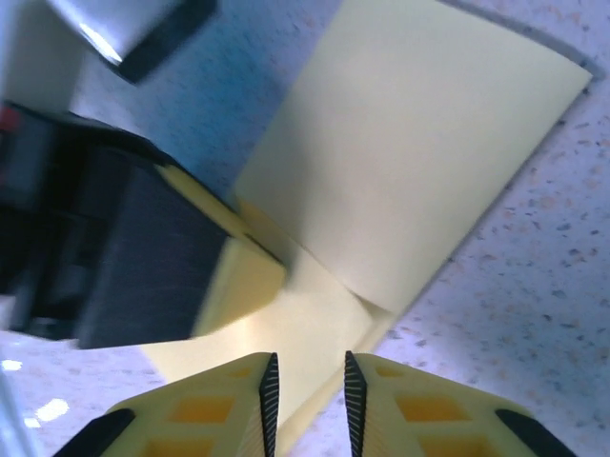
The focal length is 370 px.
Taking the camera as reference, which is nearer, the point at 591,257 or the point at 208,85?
the point at 591,257

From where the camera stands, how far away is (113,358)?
21.0cm

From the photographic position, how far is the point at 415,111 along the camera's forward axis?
137 millimetres

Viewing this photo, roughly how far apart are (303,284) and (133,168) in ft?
0.261

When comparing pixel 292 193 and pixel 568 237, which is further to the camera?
pixel 292 193

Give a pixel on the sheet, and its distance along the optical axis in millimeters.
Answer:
(410,162), 137 millimeters

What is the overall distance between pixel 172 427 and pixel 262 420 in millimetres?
18

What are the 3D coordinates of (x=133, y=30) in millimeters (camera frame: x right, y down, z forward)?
(-48, -56, 103)

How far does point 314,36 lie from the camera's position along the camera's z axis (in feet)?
0.520

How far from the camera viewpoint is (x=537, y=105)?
0.389 ft

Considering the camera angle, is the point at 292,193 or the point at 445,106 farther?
the point at 292,193

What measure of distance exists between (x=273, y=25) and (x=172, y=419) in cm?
16.5

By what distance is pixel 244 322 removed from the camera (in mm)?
169

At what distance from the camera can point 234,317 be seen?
13.0 centimetres

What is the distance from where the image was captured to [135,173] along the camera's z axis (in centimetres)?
10.6

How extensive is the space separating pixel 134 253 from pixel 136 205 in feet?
0.047

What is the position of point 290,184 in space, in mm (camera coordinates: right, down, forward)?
(-7, -21, 161)

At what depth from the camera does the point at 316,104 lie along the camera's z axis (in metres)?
0.156
